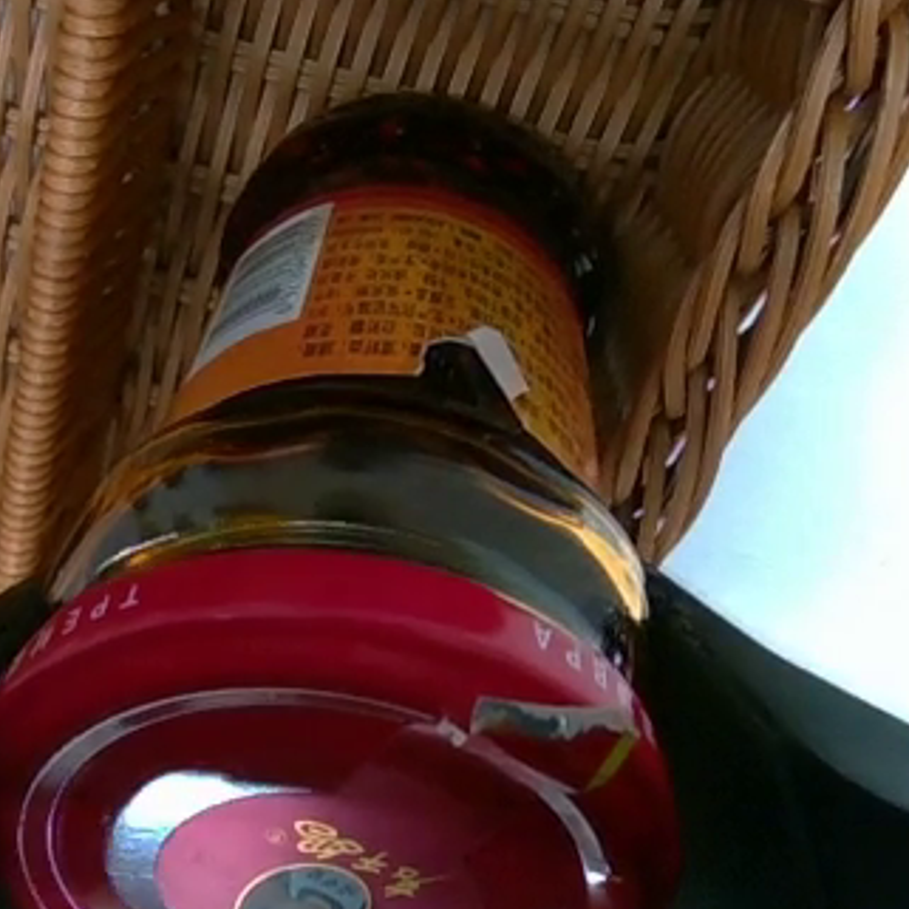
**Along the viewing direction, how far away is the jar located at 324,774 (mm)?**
91 mm.

